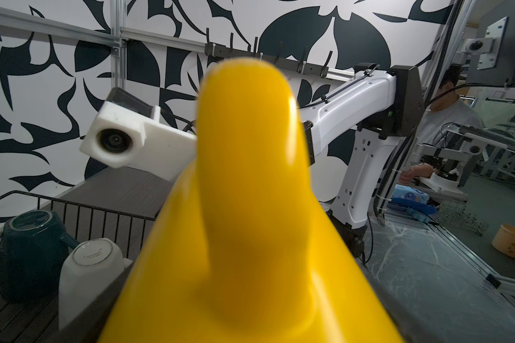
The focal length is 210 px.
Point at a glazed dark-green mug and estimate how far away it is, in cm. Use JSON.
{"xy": [36, 242], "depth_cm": 30.5}
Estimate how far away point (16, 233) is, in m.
0.295
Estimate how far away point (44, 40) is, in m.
0.509
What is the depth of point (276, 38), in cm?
67.5
